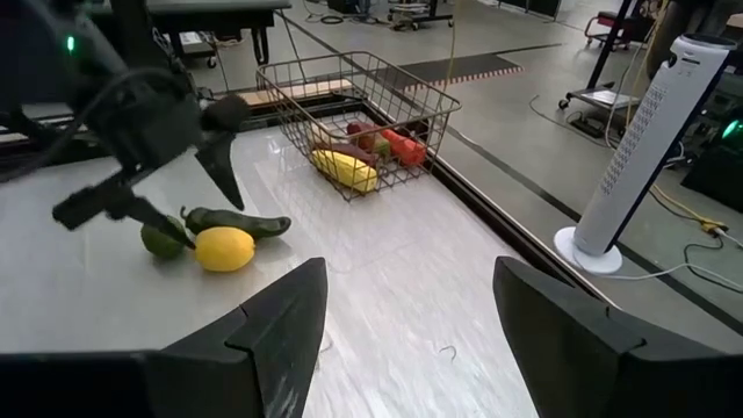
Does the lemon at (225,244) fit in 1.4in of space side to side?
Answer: no
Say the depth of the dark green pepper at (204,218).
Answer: approx. 45.8cm
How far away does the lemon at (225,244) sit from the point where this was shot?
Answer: approx. 42.0cm
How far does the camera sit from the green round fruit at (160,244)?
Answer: approx. 43.5cm
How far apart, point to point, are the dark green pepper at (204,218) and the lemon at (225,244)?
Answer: approx. 6.2cm
